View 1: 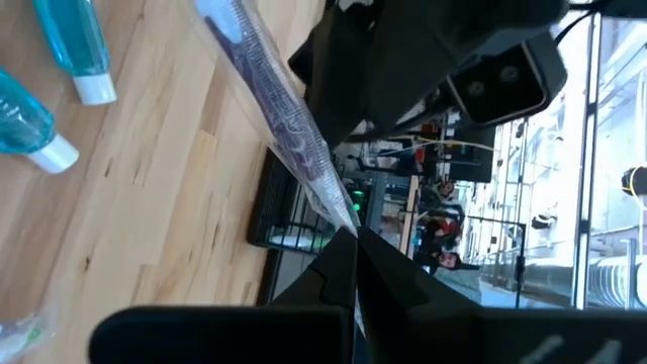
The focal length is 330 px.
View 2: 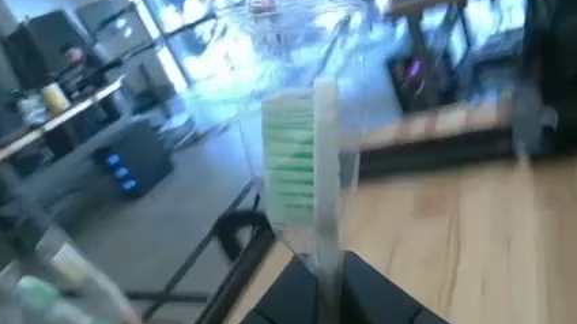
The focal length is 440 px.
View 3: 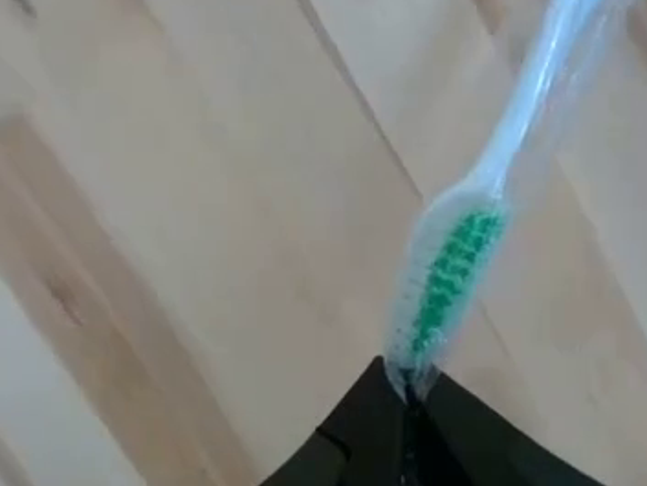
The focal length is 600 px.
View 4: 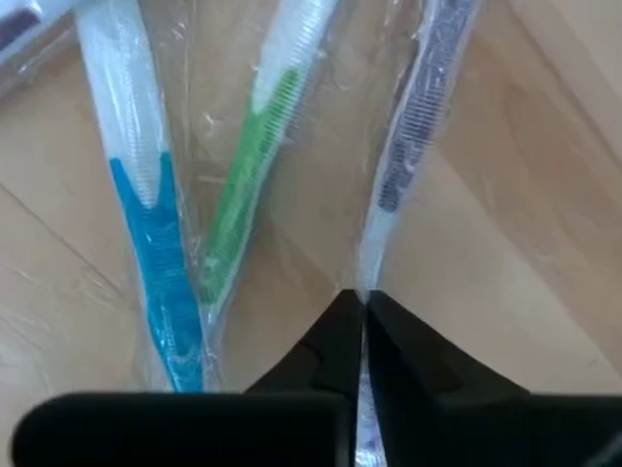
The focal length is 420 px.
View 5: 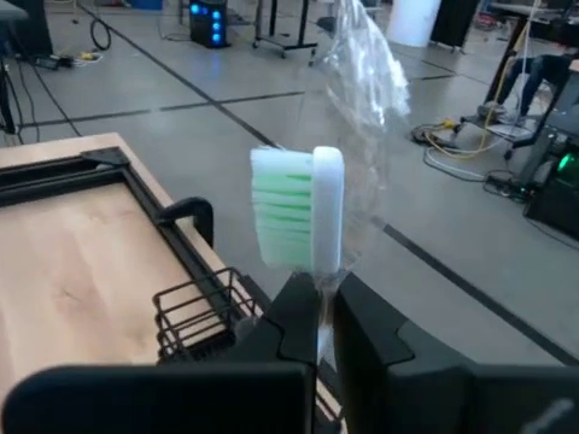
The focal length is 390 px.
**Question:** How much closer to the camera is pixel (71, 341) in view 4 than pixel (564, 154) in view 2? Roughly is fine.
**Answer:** 0.4 m

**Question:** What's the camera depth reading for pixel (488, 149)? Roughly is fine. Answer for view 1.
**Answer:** Around 3.5 m

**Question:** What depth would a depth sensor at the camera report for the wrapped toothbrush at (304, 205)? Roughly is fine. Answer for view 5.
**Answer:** Around 0.1 m

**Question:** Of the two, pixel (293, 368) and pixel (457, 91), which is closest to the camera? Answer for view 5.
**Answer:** Pixel (293, 368)

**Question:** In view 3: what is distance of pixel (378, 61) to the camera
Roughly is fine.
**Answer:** Around 0.2 m

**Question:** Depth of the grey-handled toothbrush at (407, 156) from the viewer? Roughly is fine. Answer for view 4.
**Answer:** Around 0.1 m

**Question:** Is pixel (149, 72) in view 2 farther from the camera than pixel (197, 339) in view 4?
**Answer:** Yep

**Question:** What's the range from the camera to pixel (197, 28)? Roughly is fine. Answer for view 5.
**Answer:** Around 4.6 m

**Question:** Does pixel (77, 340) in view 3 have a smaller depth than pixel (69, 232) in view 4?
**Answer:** Nope

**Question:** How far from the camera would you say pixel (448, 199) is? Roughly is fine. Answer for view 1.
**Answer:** Around 3.7 m

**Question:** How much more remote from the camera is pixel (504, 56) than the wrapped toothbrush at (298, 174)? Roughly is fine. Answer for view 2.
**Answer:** Around 2.3 m

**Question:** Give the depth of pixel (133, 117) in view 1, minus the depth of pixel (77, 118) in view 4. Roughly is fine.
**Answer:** 0.2 m

